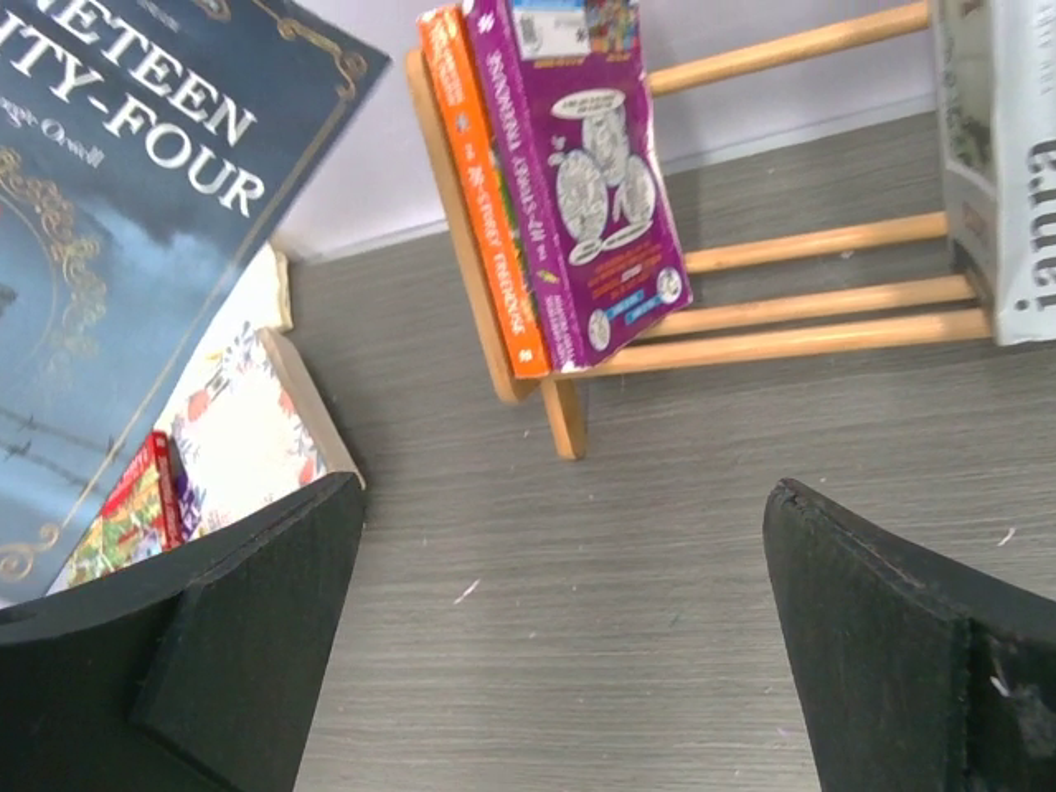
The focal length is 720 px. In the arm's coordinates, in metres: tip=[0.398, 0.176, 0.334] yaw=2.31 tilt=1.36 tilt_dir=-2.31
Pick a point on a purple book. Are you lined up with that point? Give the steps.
Purple book: at (558, 58)
Going straight down, the gripper lands at: (787, 662)
Error right in the image ≈ -0.046 m
Error up in the image ≈ 0.281 m
Image right, in the arm's axes = (cos(yaw), sin(yaw)) = (cos(2.31), sin(2.31)) = (-0.674, 0.739)
Image up, in the arm's axes = (-sin(yaw), cos(yaw)) = (-0.739, -0.674)
Move = error right · image right + error up · image up = -0.046 · (-0.674, 0.739) + 0.281 · (-0.739, -0.674) = (-0.177, -0.223) m
Goal = tip + move = (0.398, 0.176) + (-0.177, -0.223) = (0.221, -0.047) m
Distance to move = √((-0.177)² + (-0.223)²) = 0.285 m
Lined up (within 0.02 m)? 0.285 ≥ 0.02, so no
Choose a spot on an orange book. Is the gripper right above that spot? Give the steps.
Orange book: at (485, 223)
Going straight down, the gripper lands at: (787, 662)
Error right in the image ≈ -0.102 m
Error up in the image ≈ 0.211 m
Image right, in the arm's axes = (cos(yaw), sin(yaw)) = (cos(2.31), sin(2.31)) = (-0.674, 0.739)
Image up, in the arm's axes = (-sin(yaw), cos(yaw)) = (-0.739, -0.674)
Move = error right · image right + error up · image up = -0.102 · (-0.674, 0.739) + 0.211 · (-0.739, -0.674) = (-0.087, -0.218) m
Goal = tip + move = (0.398, 0.176) + (-0.087, -0.218) = (0.311, -0.042) m
Distance to move = √((-0.087)² + (-0.218)²) = 0.235 m
Lined up (within 0.02 m)? 0.235 ≥ 0.02, so no
